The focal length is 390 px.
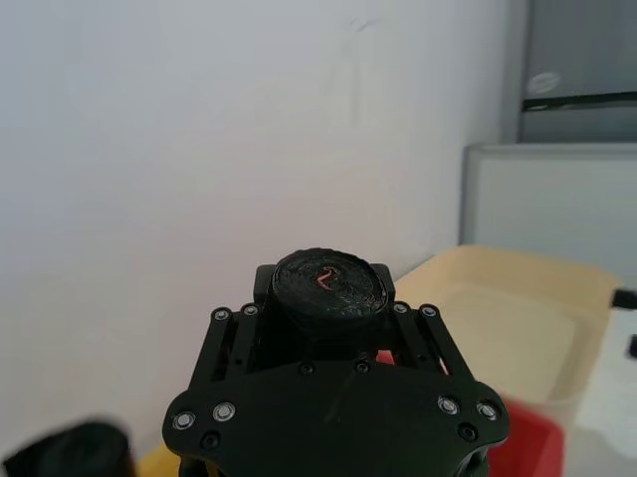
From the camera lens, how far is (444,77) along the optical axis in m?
0.779

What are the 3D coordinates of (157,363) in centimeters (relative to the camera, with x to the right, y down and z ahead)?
(-16.8, 12.5, 40.6)

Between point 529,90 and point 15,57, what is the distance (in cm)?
109.2

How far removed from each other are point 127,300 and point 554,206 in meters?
0.842

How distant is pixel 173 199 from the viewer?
1.278 ft

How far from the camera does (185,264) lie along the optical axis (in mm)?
412

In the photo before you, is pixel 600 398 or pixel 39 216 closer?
pixel 39 216

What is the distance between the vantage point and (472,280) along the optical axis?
68.4 centimetres

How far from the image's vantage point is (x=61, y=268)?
32.5 centimetres

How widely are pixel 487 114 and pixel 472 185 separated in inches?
7.80

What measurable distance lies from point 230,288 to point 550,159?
0.722 metres

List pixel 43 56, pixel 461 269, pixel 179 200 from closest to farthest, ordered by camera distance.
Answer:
pixel 43 56
pixel 179 200
pixel 461 269

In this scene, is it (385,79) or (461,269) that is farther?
(461,269)

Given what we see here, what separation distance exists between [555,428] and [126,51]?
1.551 ft

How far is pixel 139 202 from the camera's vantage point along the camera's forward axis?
364 millimetres

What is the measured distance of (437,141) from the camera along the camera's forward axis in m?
0.800

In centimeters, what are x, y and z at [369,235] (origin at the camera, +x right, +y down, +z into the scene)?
(8.6, -1.4, 66.8)

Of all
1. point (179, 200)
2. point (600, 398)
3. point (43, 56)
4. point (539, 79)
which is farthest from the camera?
point (539, 79)

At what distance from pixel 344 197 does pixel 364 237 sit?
0.297ft

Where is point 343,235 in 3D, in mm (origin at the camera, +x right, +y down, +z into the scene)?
(38, -13, 614)

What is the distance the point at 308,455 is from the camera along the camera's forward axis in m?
0.092

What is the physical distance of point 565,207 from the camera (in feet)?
2.708

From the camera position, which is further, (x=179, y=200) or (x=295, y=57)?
(x=295, y=57)
